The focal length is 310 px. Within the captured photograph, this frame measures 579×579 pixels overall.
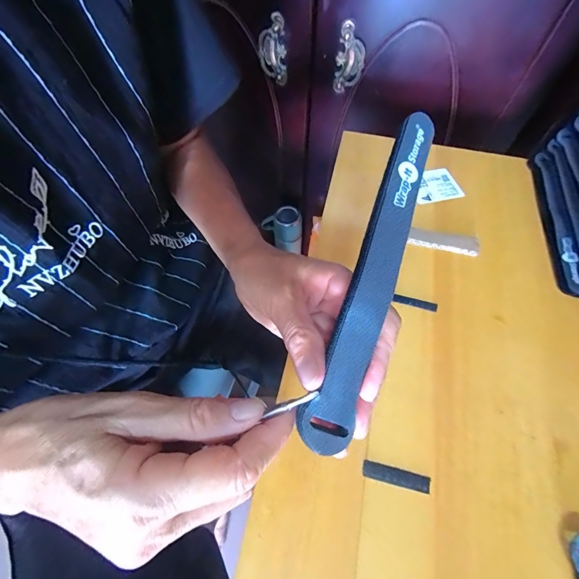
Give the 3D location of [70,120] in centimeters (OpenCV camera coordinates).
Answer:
(-12.6, -9.7, 17.9)

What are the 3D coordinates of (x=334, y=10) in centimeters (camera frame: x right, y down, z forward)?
(6.0, -36.9, 41.2)

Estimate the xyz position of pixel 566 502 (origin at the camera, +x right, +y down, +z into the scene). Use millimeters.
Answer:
(192, 147, 216)

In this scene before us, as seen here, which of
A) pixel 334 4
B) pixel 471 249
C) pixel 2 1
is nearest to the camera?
pixel 2 1

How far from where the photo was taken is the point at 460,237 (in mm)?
326

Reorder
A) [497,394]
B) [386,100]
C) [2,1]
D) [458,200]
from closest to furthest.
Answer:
1. [2,1]
2. [497,394]
3. [458,200]
4. [386,100]

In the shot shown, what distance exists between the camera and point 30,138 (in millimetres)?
165

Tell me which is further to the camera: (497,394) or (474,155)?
(474,155)

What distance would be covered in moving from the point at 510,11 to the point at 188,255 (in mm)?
485

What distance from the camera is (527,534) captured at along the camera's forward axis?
8.09 inches

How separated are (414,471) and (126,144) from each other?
0.308 m

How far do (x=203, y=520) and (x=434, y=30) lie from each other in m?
0.566

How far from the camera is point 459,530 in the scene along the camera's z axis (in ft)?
0.678

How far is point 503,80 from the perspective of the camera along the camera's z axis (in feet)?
1.414

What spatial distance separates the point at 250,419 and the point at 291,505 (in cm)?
10.8

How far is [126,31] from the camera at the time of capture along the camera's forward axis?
0.612ft

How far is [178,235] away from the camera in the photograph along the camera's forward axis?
0.358 metres

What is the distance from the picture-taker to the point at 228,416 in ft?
0.490

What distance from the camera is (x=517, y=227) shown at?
13.65 inches

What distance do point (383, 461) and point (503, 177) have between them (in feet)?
1.217

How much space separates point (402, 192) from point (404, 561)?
0.230 meters

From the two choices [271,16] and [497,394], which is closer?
[497,394]

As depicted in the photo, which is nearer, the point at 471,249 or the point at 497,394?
the point at 497,394
